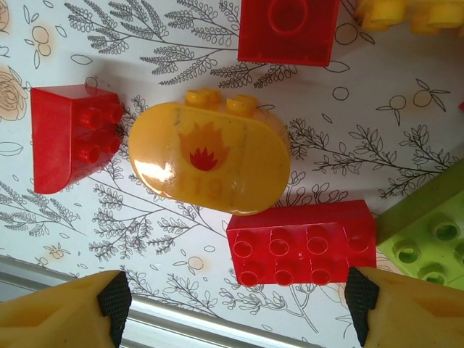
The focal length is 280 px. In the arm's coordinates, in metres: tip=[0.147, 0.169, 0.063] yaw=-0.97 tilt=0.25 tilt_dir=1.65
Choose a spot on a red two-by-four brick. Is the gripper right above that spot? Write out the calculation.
Red two-by-four brick: pixel (301, 243)
Spot straight below the gripper: (254, 228)
Error right in the image ≈ 0.022 m
Error up in the image ≈ -0.005 m
Image right, in the arm's axes = (cos(yaw), sin(yaw)) = (cos(-0.97), sin(-0.97)) = (0.565, -0.825)
Image up, in the arm's axes = (-sin(yaw), cos(yaw)) = (0.825, 0.565)
Move = error right × image right + error up × image up = 0.022 × (0.565, -0.825) + (-0.005) × (0.825, 0.565) = (0.008, -0.021) m
Target = tip + move = (0.147, 0.169) + (0.008, -0.021) = (0.155, 0.148) m
Length of the move = √(0.008² + (-0.021)²) = 0.022 m
Lined up (within 0.02 m)? 0.022 ≥ 0.02, so no
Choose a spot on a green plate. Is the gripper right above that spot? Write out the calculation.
Green plate: pixel (428, 232)
Spot straight below the gripper: (254, 228)
Error right in the image ≈ 0.070 m
Error up in the image ≈ 0.005 m
Image right, in the arm's axes = (cos(yaw), sin(yaw)) = (cos(-0.97), sin(-0.97)) = (0.565, -0.825)
Image up, in the arm's axes = (-sin(yaw), cos(yaw)) = (0.825, 0.565)
Move = error right × image right + error up × image up = 0.070 × (0.565, -0.825) + 0.005 × (0.825, 0.565) = (0.044, -0.055) m
Target = tip + move = (0.147, 0.169) + (0.044, -0.055) = (0.191, 0.114) m
Length of the move = √(0.044² + (-0.055)²) = 0.070 m
Lined up (within 0.02 m)? 0.070 ≥ 0.02, so no
